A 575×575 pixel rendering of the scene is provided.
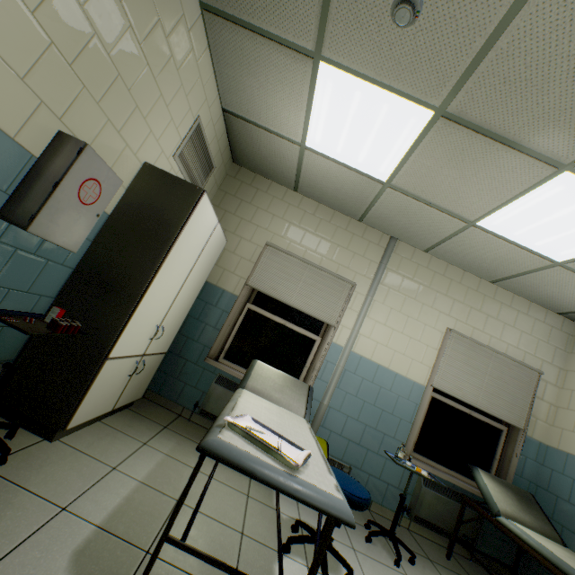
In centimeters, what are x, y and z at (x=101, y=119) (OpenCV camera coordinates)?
(-120, -109, 186)

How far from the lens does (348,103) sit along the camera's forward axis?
7.89 ft

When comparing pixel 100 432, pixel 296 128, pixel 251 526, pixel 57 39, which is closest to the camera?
pixel 57 39

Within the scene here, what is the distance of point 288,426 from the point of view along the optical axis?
2.25m

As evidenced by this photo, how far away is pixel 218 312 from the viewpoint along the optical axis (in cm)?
375

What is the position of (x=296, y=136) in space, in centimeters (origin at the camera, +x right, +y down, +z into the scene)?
(9, -160, 304)

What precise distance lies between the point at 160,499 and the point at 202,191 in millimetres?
2258

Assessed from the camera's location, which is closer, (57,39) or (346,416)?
(57,39)

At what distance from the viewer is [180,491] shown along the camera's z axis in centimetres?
211

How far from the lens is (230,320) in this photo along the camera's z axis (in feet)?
12.2

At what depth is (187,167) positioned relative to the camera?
3.05 meters

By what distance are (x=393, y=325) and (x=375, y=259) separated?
935 mm

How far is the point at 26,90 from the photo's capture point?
4.62 ft

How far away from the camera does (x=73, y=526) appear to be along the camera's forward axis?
4.77ft

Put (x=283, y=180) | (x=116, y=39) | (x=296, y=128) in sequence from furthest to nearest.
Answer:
1. (x=283, y=180)
2. (x=296, y=128)
3. (x=116, y=39)

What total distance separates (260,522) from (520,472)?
11.3 ft

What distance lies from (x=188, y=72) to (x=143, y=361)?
2593 mm

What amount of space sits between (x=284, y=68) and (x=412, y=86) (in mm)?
1043

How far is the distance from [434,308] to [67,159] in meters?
4.09

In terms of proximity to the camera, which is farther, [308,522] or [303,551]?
[308,522]

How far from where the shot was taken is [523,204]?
2.55 meters

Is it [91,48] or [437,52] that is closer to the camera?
[91,48]

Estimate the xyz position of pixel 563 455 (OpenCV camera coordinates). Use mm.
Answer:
(3262, 1989, 3395)
